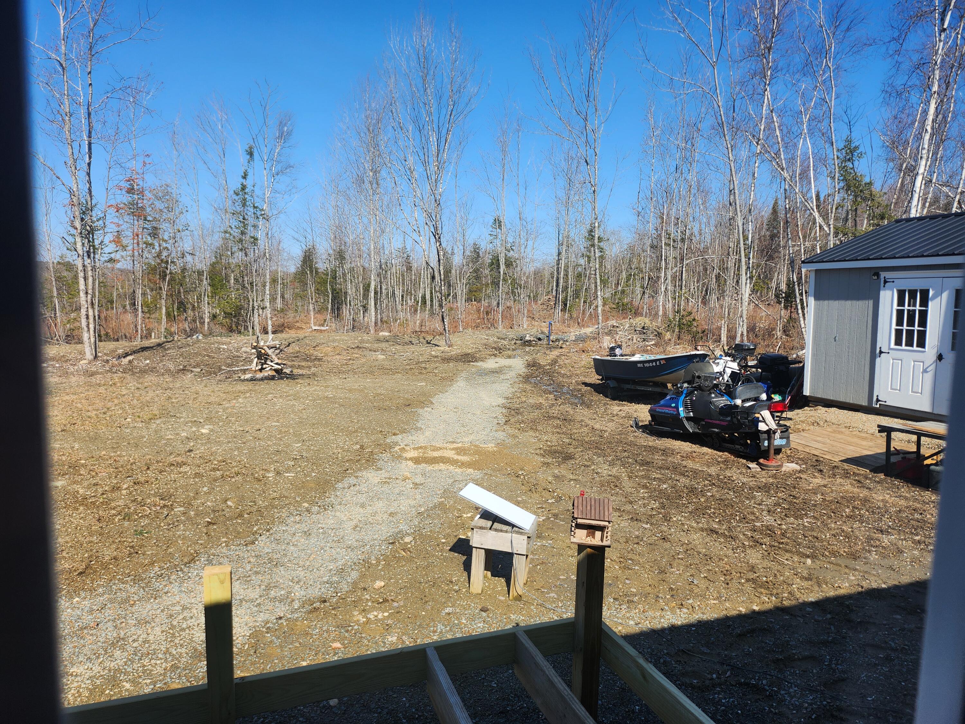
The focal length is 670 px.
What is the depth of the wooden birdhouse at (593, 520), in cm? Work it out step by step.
Endpoints: (590, 497), (590, 545)
Actual span ≈ 22.2 cm
Apparent span = 545 − 497 = 48 px
Distance from the camera = focal length × actual span / apparent span = 670 × 22.2 / 48 = 309.9 cm
